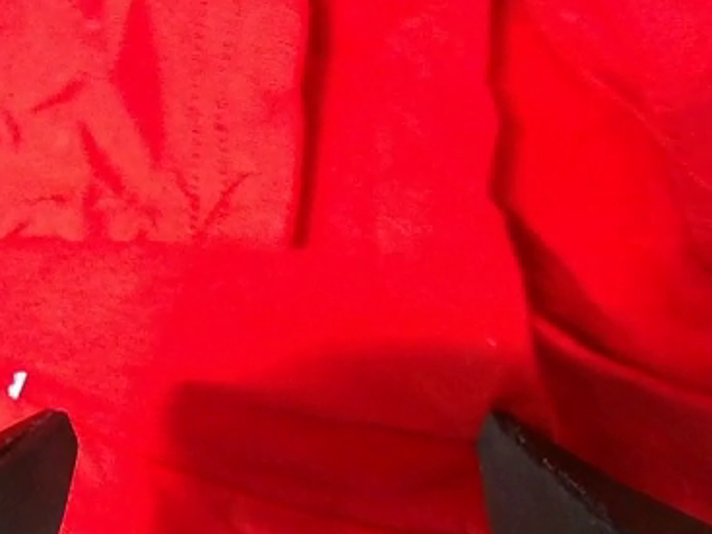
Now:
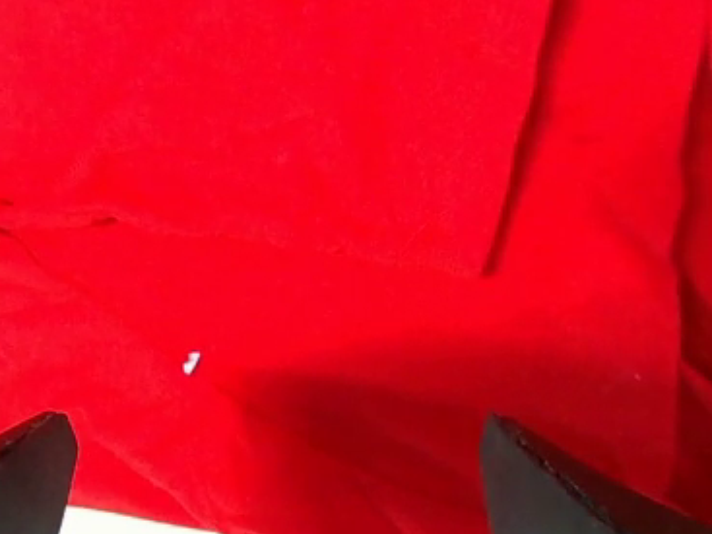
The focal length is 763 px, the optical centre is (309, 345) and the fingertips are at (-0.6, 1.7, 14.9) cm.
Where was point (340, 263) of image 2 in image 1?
[145, 251]
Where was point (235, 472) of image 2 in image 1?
[85, 506]
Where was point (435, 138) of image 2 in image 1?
[214, 93]
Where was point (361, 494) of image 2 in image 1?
[218, 514]
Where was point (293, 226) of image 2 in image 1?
[91, 217]
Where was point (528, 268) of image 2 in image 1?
[346, 234]
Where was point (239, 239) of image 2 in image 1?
[34, 238]
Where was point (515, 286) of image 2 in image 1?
[335, 256]
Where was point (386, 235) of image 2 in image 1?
[182, 213]
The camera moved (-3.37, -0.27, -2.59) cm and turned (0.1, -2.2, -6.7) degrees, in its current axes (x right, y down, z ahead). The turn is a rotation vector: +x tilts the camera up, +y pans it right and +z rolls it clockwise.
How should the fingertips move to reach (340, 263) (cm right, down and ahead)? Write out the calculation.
Match in image 1: (145, 251)
Lens distortion: small
Without the rotation = (145, 251) rotated by (-0.1, 2.2, 6.7) degrees = (187, 236)
Disparity in x = 187 − 340 = -153 px
Pixels from centre = 187 − 309 = -122 px
Depth = (focal length × move right − pixels from centre × move ahead) / disparity = (763 × (-3.37) − (-122) × (-2.59)) / (-153) = (-2571.31 − 315.98) / (-153) = -2887.29 / (-153) = 18.9 cm
Right of the camera = (x − centre x) × depth / focal length = (340 − 309) × 18.9 / 763 = 0.8 cm
Down from the camera = (y − centre y) × depth / focal length = (263 − 345) × 18.9 / 763 = -2.0 cm
Offset = (right, down, depth) − fingertips = (0.8, -2.0, 18.9) − (-0.6, 1.7, 14.9) = (1.4, -3.7, 4.0) cm
Between the fingers? no
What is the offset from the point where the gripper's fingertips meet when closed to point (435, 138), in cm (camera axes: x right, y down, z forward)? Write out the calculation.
Match in image 1: (214, 93)
Lens distortion: small
Without the rotation = (214, 93) rotated by (-0.1, 2.2, 6.7) degrees = (273, 88)
Disparity in x = 273 − 435 = -162 px
Pixels from centre = 273 − 309 = -36 px
Depth = (focal length × move right − pixels from centre × move ahead) / disparity = (763 × (-3.37) − (-36) × (-2.59)) / (-162) = (-2571.31 − 93.24) / (-162) = -2664.55 / (-162) = 16.4 cm
Right of the camera = (x − centre x) × depth / focal length = (435 − 309) × 16.4 / 763 = 2.7 cm
Down from the camera = (y − centre y) × depth / focal length = (138 − 345) × 16.4 / 763 = -4.4 cm
Offset = (right, down, depth) − fingertips = (2.7, -4.4, 16.4) − (-0.6, 1.7, 14.9) = (3.3, -6.1, 1.5) cm
Between the fingers? no
